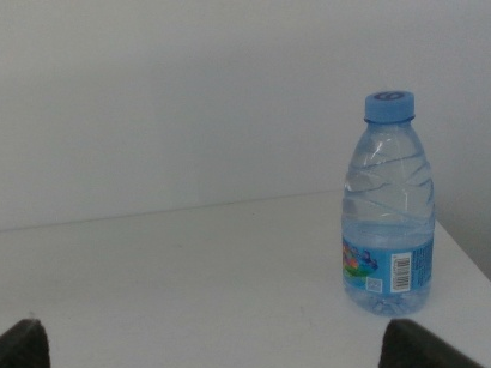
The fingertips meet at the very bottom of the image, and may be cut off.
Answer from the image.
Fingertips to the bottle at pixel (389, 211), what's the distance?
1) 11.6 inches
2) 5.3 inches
1)
